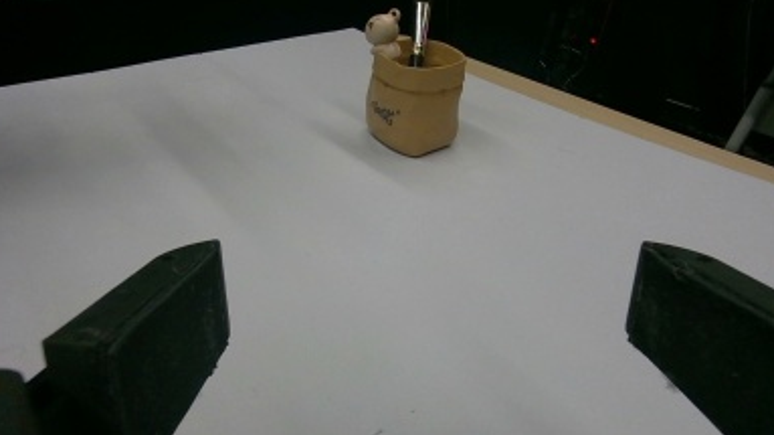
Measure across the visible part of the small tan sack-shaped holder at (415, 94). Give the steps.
Actual span ≈ 7.4 cm
Edges: (369, 91), (457, 102)
Span in pixels = √((457 − 369)² + (102 − 91)²) = 89 px
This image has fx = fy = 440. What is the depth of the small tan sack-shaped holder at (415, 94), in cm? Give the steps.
Depth = focal length × actual span ÷ span in pixels = 440 × 7.4 ÷ 89 = 36.6 cm
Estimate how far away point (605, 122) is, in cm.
49.3
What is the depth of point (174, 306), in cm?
7.1
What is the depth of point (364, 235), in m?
0.29
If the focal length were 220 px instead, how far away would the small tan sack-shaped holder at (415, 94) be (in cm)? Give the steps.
Depth = focal length × actual span ÷ span in pixels = 220 × 7.4 ÷ 89 = 18.3 cm
